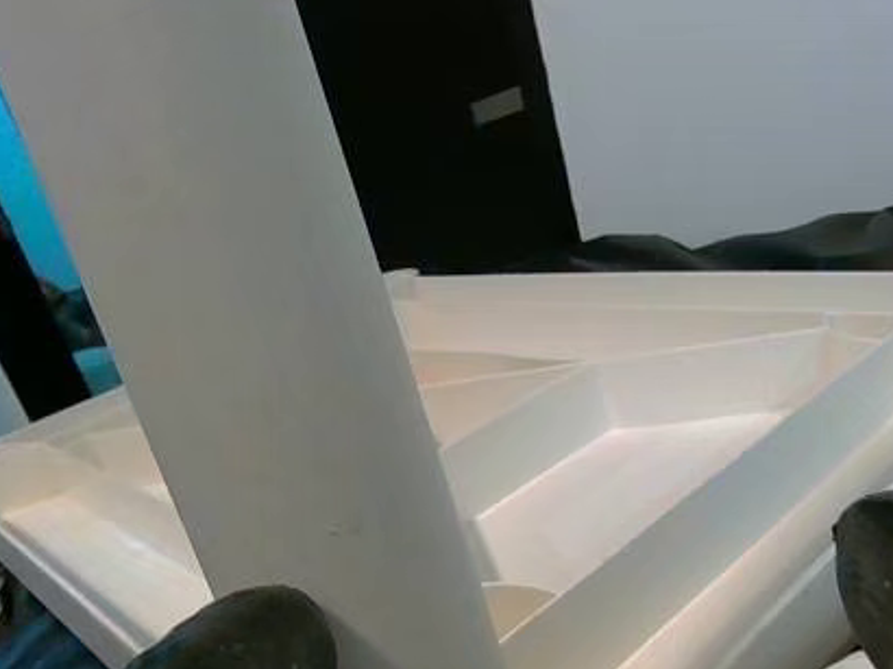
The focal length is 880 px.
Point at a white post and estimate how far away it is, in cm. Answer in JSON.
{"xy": [162, 88], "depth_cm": 8.2}
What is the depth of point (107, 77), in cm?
8.2
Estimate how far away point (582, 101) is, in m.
0.768
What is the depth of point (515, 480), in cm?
32.6
